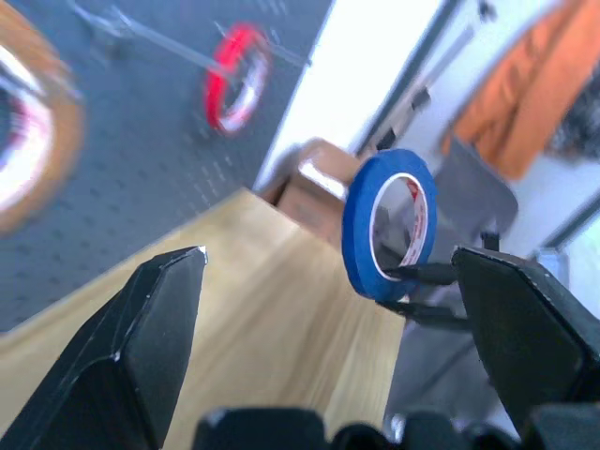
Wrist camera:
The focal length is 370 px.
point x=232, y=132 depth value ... 407 millimetres
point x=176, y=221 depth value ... 402 millimetres
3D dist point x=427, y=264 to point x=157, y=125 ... 225 millimetres
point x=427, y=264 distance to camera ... 262 millimetres
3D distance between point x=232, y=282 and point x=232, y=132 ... 164 millimetres
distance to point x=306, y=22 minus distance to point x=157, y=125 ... 133 millimetres
